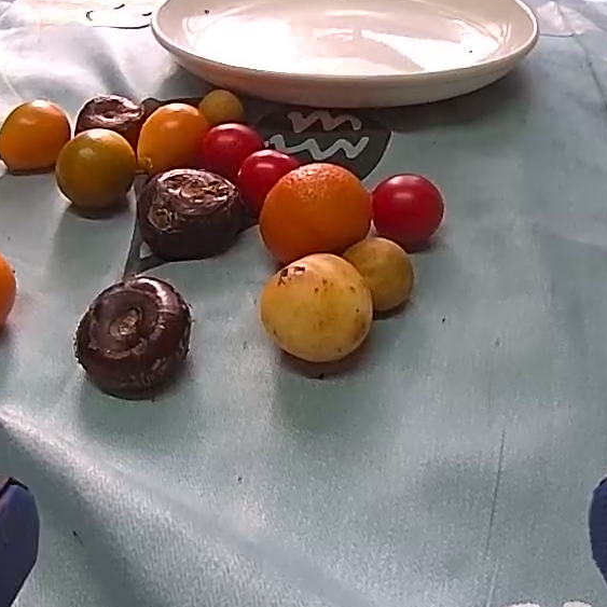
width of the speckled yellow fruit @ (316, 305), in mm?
Maybe 36 millimeters.
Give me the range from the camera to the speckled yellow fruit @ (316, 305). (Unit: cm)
It's 21.8 centimeters away.
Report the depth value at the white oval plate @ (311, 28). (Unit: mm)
About 457 millimeters from the camera.
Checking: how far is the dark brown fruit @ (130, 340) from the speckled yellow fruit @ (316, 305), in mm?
They're about 64 millimeters apart.
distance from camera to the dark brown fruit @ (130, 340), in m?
I'd say 0.219 meters.
